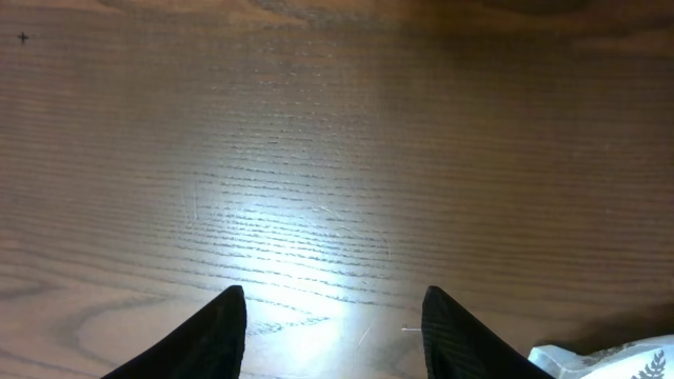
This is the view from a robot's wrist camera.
- The gripper must shift which way to line up with the leaf-print cloth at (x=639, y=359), left or right? Reply in plain English.
- From what I can see, right.
- In gripper-forward terms, how far away is the leaf-print cloth from the tips (centimeters)? Reply in plain English.
- Something like 7.1 cm.
